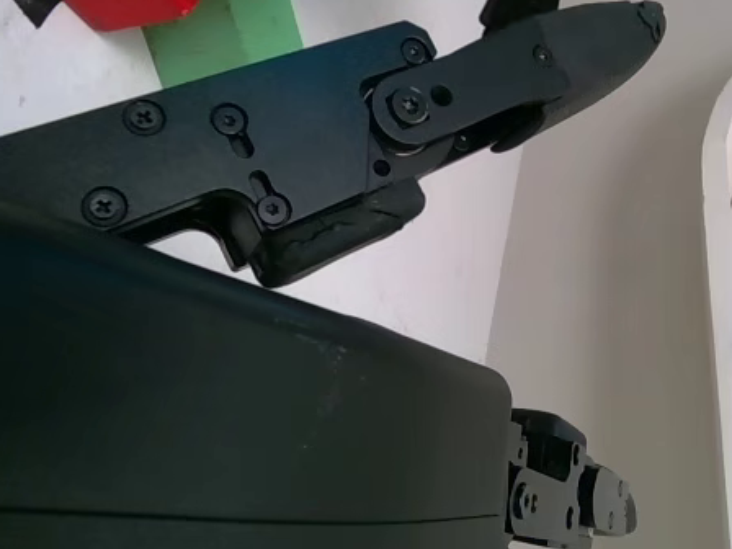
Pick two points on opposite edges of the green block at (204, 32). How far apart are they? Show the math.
Physical span ≈ 6.7 cm
Endpoints: (148, 49), (291, 8)
Apparent span = √((291 − 148)² + (49 − 8)²) = 149 px
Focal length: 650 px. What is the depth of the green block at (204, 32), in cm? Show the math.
Depth = focal length × physical span ÷ apparent span = 650 × 6.7 ÷ 149 = 29.2 cm
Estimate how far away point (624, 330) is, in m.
0.707
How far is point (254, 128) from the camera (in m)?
0.080
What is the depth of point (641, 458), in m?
0.623
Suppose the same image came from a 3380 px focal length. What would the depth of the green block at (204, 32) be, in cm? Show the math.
Depth = focal length × physical span ÷ apparent span = 3380 × 6.7 ÷ 149 = 152.0 cm
